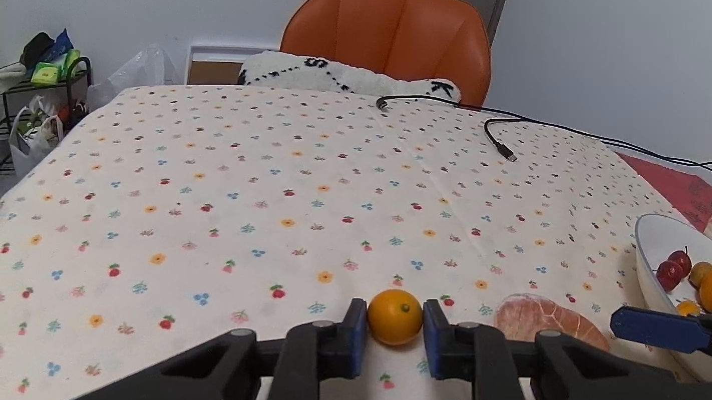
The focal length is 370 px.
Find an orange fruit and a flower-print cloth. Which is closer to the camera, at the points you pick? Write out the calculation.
Orange fruit: pixel (393, 311), depth ~ 15.3 cm
Flower-print cloth: pixel (190, 214), depth ~ 19.9 cm
Comparison: 15.3 < 19.9
Answer: orange fruit
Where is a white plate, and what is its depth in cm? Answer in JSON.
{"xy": [657, 235], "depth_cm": 27.2}
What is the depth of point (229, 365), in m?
0.076
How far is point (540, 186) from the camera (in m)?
0.348
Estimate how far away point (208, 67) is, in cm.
129.9
